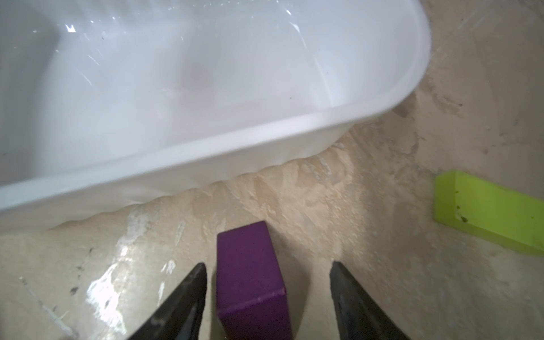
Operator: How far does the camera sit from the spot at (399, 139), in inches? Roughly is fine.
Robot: 6 in
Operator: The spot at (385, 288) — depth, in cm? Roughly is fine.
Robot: 11 cm
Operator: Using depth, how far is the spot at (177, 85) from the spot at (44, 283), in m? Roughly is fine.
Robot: 0.13 m
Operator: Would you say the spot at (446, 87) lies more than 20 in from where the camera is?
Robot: No
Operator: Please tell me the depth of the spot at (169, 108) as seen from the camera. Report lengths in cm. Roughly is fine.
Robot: 13 cm
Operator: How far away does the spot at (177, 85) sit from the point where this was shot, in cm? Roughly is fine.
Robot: 14 cm
